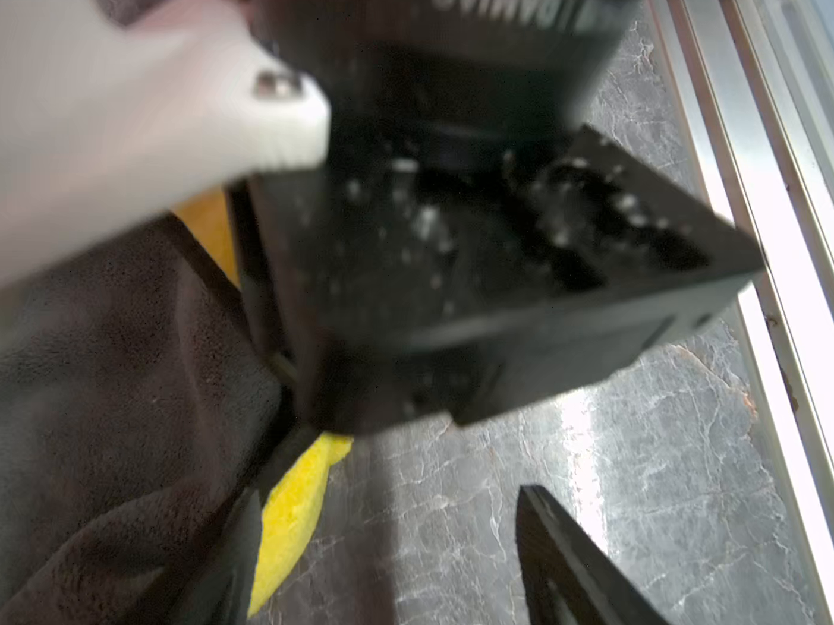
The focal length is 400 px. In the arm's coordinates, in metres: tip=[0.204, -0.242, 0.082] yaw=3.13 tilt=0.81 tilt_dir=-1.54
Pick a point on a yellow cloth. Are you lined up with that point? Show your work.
Yellow cloth: at (291, 511)
Where the gripper would land, going straight down: (397, 472)
Gap right in the picture ≈ -0.031 m
Gap up in the picture ≈ -0.005 m
Picture right, in the arm's axes = (cos(yaw), sin(yaw)) = (cos(3.13), sin(3.13)) = (-1.000, 0.012)
Picture up, in the arm's axes = (-sin(yaw), cos(yaw)) = (-0.012, -1.000)
Move = gap right * picture right + gap up * picture up = -0.031 * (-1.000, 0.012) + (-0.005) * (-0.012, -1.000) = (0.031, 0.005) m
Goal = tip + move = (0.204, -0.242) + (0.031, 0.005) = (0.235, -0.237) m
Length of the move = sqrt(0.031^2 + 0.005^2) = 0.031 m
Lined up (within 0.02 m)? 0.031 >= 0.02, so no
